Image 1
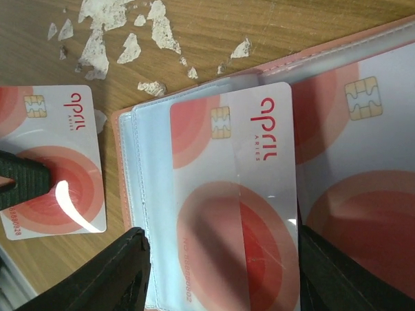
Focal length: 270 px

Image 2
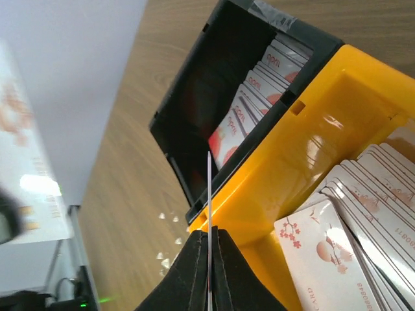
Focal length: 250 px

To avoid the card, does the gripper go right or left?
left
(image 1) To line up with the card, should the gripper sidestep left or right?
left
